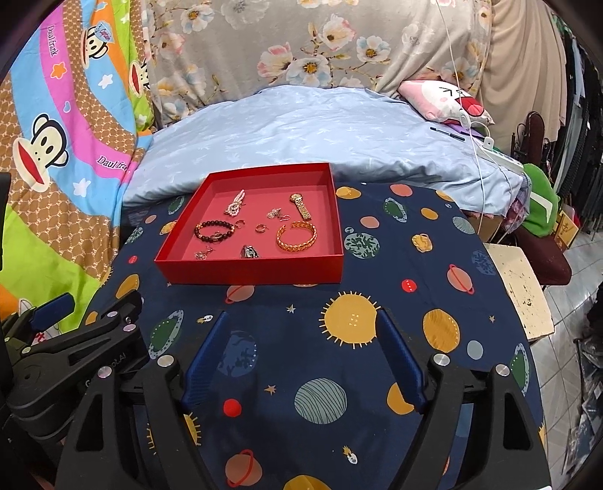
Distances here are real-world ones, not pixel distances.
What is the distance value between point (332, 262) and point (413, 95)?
3.343 feet

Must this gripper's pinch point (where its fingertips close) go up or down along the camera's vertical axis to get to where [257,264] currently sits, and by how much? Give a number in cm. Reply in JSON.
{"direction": "up", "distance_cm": 2.5}

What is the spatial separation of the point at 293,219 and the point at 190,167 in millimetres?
314

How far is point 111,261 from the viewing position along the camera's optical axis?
0.37 meters

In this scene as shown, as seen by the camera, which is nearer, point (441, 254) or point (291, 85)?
point (441, 254)

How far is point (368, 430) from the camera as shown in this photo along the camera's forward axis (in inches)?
6.40

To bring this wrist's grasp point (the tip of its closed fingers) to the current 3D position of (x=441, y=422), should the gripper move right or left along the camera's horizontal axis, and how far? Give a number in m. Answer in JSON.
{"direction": "right", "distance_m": 0.035}

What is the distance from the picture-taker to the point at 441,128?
27.25 inches

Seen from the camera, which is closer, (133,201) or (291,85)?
(133,201)

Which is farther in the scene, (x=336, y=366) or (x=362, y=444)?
(x=336, y=366)

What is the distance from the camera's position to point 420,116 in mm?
790

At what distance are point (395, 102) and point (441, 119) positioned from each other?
0.925 ft

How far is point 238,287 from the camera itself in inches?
11.28

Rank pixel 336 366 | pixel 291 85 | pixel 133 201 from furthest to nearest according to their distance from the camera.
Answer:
1. pixel 291 85
2. pixel 133 201
3. pixel 336 366

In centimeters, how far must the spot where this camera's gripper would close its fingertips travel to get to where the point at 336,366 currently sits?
11.7

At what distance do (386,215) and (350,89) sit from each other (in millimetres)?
959

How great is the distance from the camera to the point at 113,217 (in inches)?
15.98

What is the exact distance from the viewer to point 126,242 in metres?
0.38

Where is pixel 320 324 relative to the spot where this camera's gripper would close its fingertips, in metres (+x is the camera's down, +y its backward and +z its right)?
(0.040, -0.116, 0.018)

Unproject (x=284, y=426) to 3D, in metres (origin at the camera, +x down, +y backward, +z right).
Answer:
(0.160, -0.173, -0.017)

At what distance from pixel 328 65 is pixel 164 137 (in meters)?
0.82

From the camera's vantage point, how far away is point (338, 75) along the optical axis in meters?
0.90

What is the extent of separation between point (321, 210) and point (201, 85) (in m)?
1.06

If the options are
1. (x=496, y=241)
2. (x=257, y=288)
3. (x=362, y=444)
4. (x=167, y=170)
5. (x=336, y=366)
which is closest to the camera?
(x=362, y=444)

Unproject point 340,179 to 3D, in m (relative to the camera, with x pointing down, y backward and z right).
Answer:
(-0.153, -0.462, 0.077)

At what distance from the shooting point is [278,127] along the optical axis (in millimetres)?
633

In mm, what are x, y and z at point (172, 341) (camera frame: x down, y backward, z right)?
(105, -236, -158)
